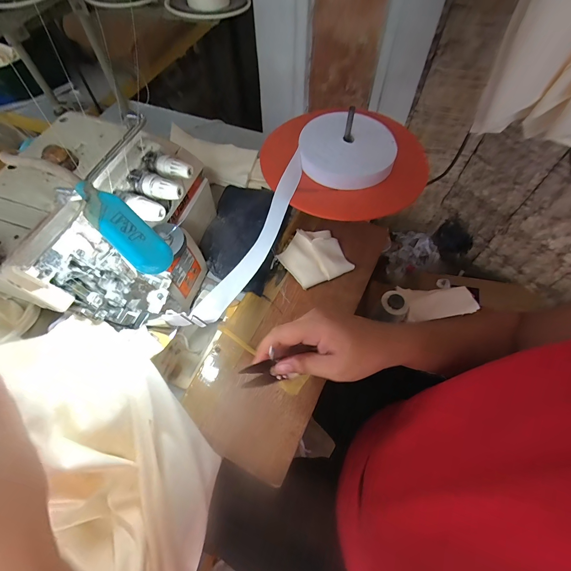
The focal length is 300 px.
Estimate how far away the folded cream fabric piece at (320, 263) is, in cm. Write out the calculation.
Endpoints: (297, 229), (337, 277)
True size ≈ 9.5 cm
Size in the image = sqrt((337 - 297)^2 + (277 - 229)^2) = 62 px
Distance = focal length * true size / size in the image = 300 * 9.5 / 62 = 46.0 cm
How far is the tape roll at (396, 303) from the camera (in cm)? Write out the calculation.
Endpoints: (381, 302), (408, 302)
True size ≈ 5.7 cm
Size in the image = 408 - 381 = 27 px
Distance = focal length * true size / size in the image = 300 * 5.7 / 27 = 63.3 cm
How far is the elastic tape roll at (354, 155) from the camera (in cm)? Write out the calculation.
Endpoints: (298, 148), (397, 148)
True size ≈ 14.2 cm
Size in the image = 397 - 298 = 99 px
Distance = focal length * true size / size in the image = 300 * 14.2 / 99 = 43.0 cm
